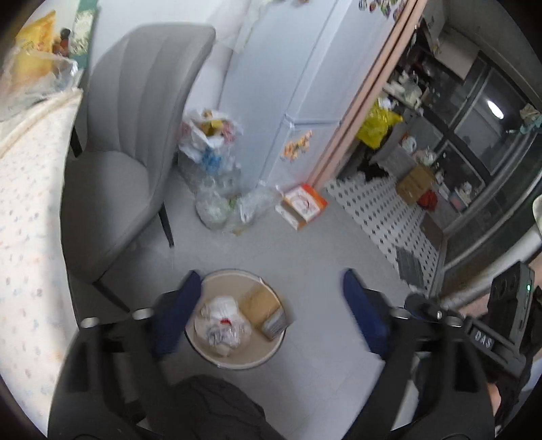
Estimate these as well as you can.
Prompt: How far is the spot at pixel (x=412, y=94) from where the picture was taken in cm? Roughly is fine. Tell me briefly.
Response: Somewhere near 129 cm.

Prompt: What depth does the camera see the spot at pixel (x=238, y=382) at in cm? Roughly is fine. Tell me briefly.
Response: 62 cm from the camera.

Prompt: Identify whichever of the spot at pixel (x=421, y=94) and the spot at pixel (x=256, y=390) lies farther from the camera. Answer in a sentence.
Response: The spot at pixel (x=421, y=94), it's more distant.

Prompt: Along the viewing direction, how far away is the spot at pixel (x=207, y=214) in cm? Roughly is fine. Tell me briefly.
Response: 93 cm from the camera.

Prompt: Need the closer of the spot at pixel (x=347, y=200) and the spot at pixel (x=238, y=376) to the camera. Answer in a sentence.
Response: I'd say the spot at pixel (x=238, y=376).

